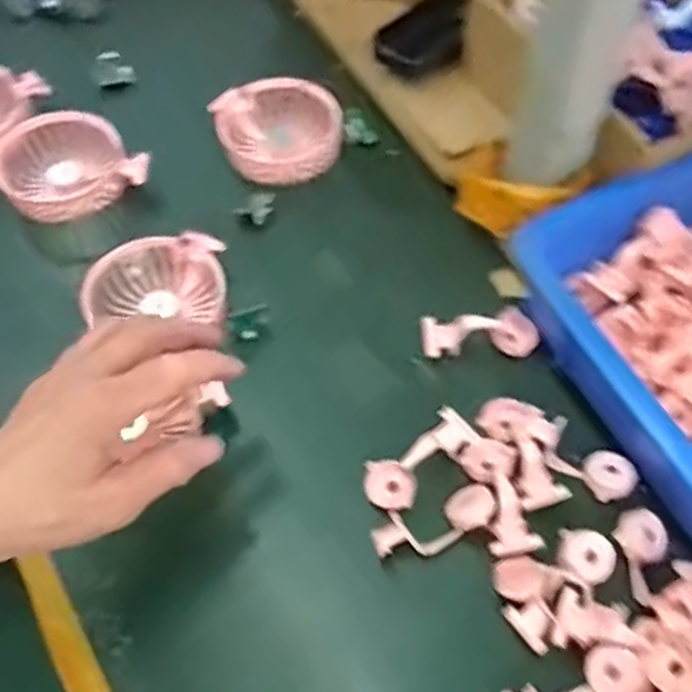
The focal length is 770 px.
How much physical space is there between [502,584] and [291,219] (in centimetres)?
31.2

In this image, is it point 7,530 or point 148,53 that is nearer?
point 7,530

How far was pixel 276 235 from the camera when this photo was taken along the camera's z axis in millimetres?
585

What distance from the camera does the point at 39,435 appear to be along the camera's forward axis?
14.18 inches

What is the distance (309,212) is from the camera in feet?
1.93

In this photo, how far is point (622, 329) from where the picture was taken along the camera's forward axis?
47.1 centimetres

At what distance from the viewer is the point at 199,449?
1.292 ft

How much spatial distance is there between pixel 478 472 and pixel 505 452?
2.2cm

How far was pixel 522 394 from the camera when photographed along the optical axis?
0.51 meters

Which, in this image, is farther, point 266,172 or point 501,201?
point 266,172

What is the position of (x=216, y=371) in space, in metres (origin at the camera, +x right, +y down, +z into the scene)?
(-0.068, 0.015, 0.413)

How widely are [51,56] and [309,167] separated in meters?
0.28

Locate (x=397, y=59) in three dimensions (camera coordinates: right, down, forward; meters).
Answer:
(0.041, -0.220, 0.623)

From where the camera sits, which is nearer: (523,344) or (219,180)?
(523,344)

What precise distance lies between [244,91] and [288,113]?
0.04 meters

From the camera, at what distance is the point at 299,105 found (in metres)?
0.62

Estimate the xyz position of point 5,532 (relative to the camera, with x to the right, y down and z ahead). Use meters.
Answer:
(-0.153, 0.085, 0.347)

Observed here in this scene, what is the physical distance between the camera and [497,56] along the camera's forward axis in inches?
23.98

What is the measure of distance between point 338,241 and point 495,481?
0.725 ft

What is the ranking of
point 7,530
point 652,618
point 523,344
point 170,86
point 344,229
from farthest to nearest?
point 170,86
point 344,229
point 523,344
point 652,618
point 7,530

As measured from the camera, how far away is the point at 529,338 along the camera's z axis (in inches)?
20.18

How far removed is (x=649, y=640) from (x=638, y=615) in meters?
0.02

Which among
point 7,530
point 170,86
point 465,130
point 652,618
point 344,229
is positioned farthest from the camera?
point 170,86
